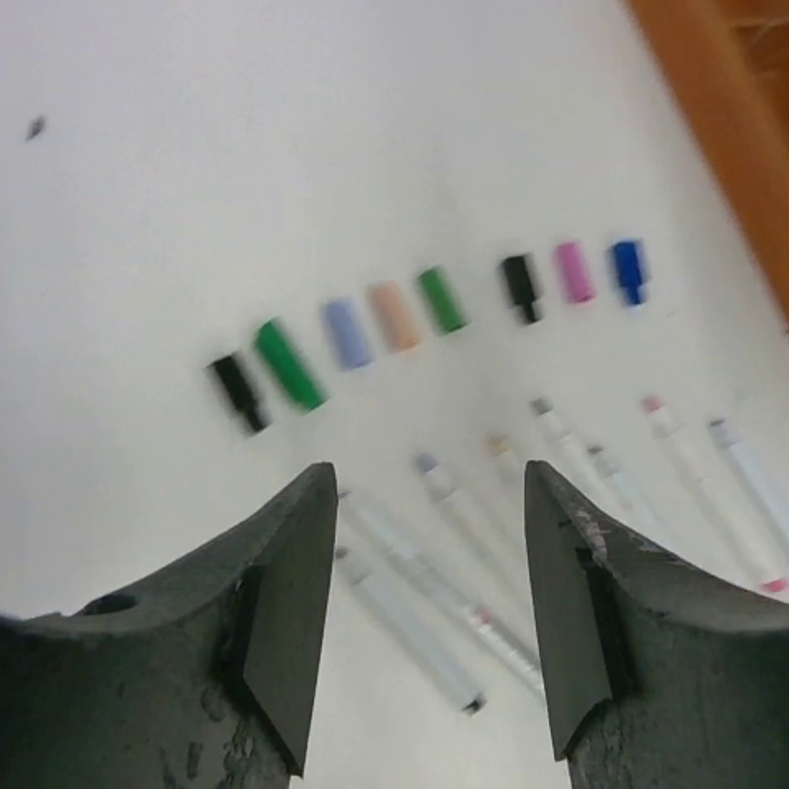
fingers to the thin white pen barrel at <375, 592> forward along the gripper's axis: 2.4 cm
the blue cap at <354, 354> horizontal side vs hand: left
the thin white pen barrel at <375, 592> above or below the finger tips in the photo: below
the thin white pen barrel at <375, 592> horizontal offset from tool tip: left 2.3 cm
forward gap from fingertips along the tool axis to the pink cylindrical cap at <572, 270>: 17.4 cm
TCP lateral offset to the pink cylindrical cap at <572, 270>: right 7.1 cm
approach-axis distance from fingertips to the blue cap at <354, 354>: 11.4 cm
